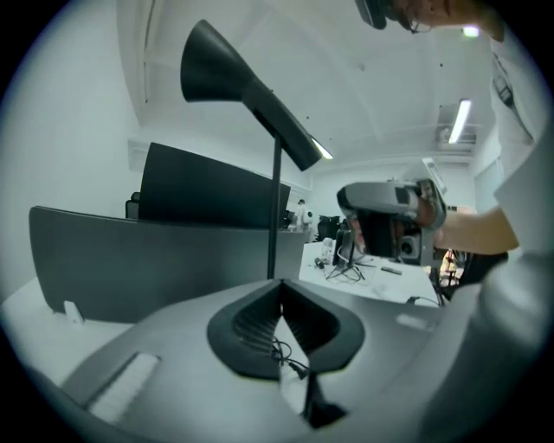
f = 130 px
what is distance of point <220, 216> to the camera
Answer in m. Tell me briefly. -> Looks like 0.505m.
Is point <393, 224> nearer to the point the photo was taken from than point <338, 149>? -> Yep.
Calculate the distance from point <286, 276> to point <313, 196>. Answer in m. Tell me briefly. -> They're about 4.860m apart.
